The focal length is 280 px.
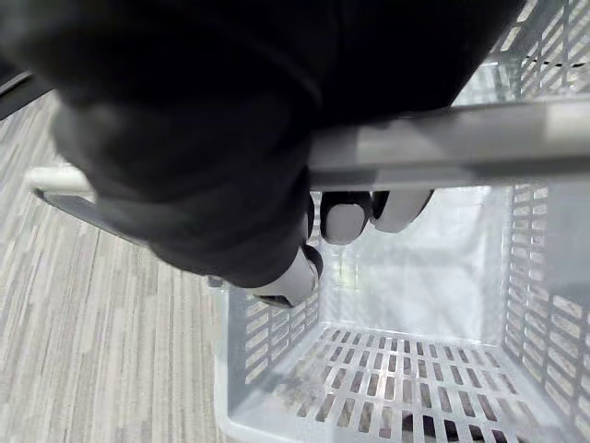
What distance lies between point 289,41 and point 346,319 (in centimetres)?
34.4

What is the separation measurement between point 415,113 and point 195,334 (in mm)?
801

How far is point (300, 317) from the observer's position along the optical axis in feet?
1.078

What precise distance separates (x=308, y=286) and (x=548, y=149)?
0.230ft

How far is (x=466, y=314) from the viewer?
12.07 inches

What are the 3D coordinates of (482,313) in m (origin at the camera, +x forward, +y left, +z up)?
(0.301, -0.211, -0.087)

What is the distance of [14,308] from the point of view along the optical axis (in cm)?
99.8

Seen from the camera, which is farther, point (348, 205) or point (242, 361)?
point (242, 361)

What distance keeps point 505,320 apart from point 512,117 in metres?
0.321

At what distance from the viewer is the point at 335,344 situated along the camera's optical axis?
12.02 inches

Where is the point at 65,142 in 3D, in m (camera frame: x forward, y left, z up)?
(0.048, 0.039, 0.016)

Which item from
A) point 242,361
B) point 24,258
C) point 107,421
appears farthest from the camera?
point 24,258

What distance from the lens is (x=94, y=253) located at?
1034mm

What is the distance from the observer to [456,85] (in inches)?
2.65

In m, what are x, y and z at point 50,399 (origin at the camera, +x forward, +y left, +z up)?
(0.781, 0.677, -0.476)

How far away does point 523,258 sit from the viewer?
0.269 m

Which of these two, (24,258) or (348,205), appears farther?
(24,258)

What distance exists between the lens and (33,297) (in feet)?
3.292

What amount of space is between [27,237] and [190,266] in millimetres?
1579

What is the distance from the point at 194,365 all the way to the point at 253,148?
779 millimetres

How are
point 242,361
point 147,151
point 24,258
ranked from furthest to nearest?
point 24,258 → point 242,361 → point 147,151

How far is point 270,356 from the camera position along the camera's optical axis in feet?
0.857
